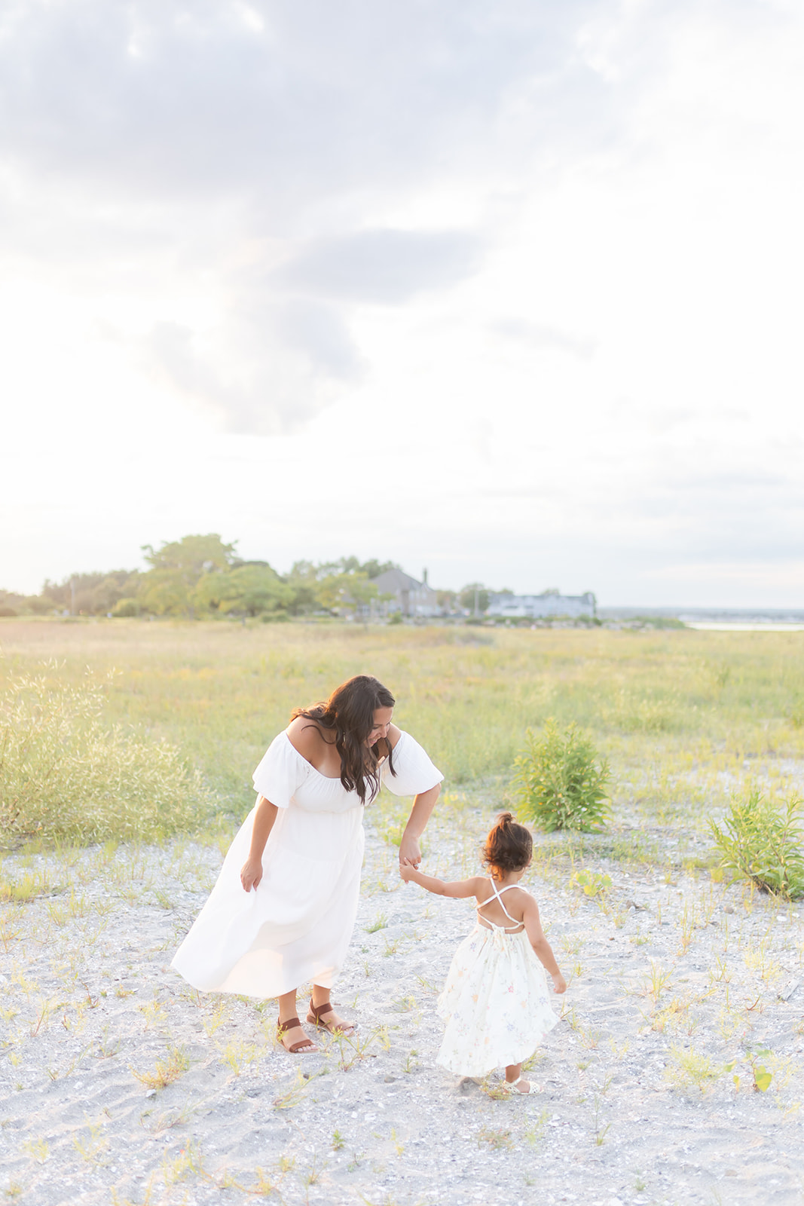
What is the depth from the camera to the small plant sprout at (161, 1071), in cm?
318.4
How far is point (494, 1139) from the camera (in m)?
2.82
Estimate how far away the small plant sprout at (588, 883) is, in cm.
536.3
